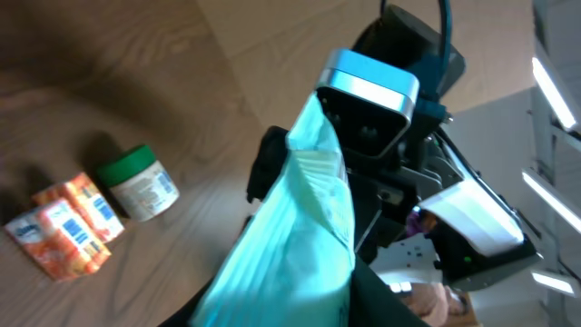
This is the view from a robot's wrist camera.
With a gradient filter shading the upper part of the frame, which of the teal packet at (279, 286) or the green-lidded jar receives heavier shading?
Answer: The green-lidded jar
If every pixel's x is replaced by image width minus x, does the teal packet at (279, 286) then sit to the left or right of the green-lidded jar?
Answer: Left
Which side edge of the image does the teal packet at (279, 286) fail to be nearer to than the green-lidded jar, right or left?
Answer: Left
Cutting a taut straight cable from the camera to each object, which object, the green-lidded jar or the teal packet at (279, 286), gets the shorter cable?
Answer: The teal packet
